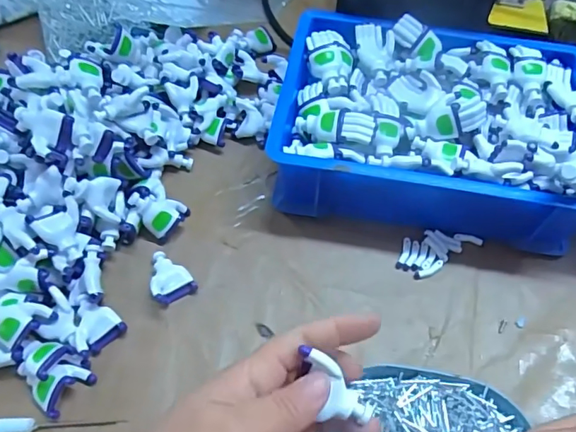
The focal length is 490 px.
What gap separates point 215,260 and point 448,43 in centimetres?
27.9

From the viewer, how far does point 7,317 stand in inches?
13.00

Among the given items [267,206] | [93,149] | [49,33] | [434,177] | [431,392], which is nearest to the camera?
[431,392]

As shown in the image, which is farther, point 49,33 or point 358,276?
point 49,33

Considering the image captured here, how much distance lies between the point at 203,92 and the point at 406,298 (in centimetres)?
26.4

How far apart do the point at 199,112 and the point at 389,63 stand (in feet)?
0.56

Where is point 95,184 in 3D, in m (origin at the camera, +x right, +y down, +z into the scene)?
(-0.141, -0.023, 0.369)

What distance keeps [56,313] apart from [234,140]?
20.7 centimetres

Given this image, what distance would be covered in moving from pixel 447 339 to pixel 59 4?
1.583 ft

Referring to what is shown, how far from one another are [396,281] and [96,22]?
1.266 feet

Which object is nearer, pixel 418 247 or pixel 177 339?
pixel 177 339

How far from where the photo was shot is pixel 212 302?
36.7cm

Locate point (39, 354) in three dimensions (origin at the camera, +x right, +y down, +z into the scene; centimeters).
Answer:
(-16.0, 9.0, 32.9)

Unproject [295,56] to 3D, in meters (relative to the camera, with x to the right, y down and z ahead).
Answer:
(0.006, -0.133, 0.410)

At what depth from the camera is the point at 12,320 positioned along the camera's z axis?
1.078ft

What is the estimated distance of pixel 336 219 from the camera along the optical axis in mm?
408

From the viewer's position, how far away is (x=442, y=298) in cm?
36.9

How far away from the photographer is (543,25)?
44.1 cm

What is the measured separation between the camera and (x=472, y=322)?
1.180 ft

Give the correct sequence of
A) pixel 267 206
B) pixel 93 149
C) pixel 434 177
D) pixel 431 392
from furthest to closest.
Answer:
pixel 267 206 > pixel 93 149 > pixel 434 177 > pixel 431 392

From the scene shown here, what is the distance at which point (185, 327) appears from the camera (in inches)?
14.06

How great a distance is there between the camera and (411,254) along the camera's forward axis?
38.5cm

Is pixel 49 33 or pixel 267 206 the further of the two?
pixel 49 33
